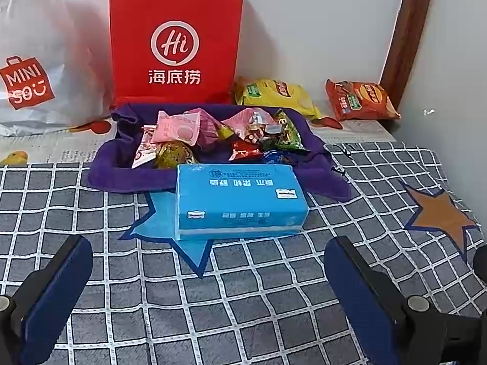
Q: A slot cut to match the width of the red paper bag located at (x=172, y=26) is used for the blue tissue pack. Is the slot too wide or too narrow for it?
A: Too wide
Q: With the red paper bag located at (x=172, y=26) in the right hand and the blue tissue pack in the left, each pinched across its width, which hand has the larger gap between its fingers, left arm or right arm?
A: Right arm
